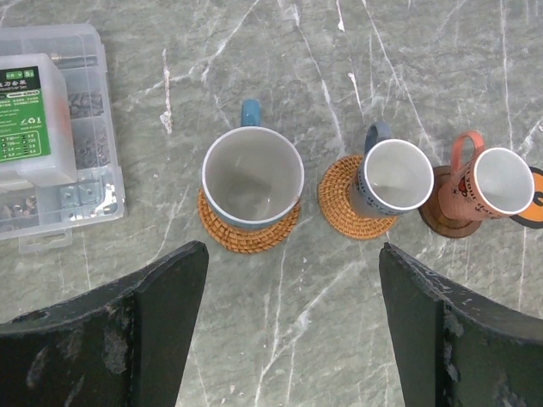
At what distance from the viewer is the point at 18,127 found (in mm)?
313

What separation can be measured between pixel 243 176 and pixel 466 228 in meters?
0.27

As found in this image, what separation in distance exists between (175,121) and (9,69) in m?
0.15

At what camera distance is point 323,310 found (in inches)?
15.32

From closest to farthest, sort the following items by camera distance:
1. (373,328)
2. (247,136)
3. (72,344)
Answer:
1. (72,344)
2. (247,136)
3. (373,328)

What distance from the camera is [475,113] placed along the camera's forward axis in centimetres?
46.7

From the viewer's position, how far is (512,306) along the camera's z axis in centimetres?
41.1

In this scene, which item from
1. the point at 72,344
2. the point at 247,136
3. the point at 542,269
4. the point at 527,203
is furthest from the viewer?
the point at 542,269

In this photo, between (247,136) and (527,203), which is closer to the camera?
(247,136)

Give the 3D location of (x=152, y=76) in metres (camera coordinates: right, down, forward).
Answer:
(-0.132, -0.142, 0.430)

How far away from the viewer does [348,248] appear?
407 millimetres

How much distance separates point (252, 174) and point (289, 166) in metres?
0.06

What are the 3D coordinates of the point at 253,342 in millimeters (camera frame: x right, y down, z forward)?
(-17, 139, 375)

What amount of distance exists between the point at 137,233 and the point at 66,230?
0.06 meters

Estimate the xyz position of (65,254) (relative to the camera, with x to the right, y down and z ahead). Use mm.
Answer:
(-198, 50, 377)

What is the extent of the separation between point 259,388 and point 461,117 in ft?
1.33

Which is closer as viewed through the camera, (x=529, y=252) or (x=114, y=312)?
(x=114, y=312)

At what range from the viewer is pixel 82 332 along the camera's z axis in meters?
0.07

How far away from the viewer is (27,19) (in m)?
0.43

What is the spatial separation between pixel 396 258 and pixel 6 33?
449mm

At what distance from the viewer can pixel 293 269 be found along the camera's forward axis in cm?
39.6

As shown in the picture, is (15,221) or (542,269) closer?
(15,221)

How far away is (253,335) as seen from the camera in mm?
376
